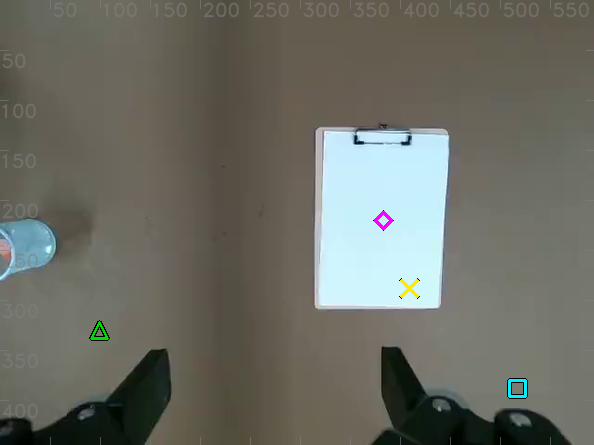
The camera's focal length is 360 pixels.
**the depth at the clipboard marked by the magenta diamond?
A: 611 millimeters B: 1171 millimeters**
A: 611 millimeters

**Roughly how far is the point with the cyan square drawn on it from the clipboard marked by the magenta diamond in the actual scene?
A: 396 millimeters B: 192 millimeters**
A: 396 millimeters

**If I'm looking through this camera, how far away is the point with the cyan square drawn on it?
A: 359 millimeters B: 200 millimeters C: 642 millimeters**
C: 642 millimeters

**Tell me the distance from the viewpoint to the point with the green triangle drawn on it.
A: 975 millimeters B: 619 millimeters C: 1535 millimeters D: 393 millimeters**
B: 619 millimeters

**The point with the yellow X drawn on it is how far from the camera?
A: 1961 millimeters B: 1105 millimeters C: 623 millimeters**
C: 623 millimeters

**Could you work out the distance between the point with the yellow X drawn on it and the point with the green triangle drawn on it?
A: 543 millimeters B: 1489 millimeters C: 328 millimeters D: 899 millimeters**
A: 543 millimeters

